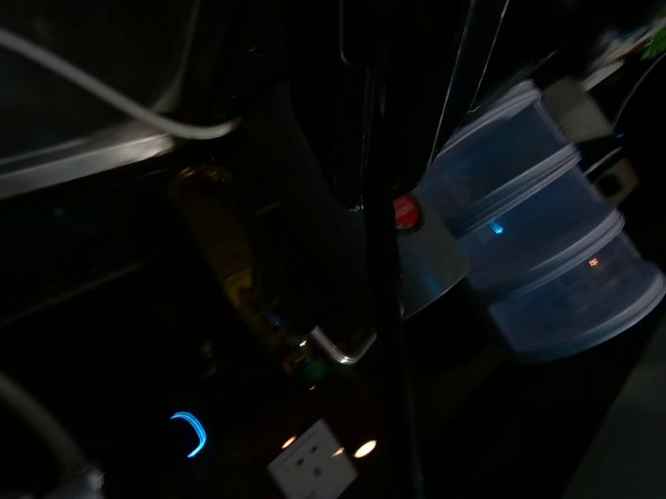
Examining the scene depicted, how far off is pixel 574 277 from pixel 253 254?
1.303 feet

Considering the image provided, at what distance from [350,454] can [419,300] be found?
0.780 feet

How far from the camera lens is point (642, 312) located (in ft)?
1.626

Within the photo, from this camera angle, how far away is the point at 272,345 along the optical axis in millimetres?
454

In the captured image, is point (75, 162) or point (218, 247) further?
point (218, 247)

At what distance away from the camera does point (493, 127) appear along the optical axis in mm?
552

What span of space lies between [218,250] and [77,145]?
0.536 ft

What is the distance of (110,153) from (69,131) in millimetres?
35

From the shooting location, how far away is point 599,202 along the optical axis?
534 millimetres

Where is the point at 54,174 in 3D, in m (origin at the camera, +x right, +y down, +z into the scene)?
(-0.237, -0.070, 0.346)

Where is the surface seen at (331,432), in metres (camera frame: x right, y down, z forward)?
(-0.002, 0.209, 0.486)

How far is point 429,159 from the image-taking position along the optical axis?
77 mm

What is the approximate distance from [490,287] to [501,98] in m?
0.243

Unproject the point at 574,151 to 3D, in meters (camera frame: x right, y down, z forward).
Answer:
(0.302, -0.132, 0.510)

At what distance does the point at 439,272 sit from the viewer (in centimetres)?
37.5

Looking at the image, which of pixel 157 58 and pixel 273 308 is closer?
pixel 157 58

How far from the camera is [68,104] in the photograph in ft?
1.099

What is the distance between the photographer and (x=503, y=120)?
0.553 metres

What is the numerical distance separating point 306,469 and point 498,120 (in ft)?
1.623

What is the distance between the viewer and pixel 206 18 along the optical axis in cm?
30.5

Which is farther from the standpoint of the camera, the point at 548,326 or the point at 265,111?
the point at 548,326
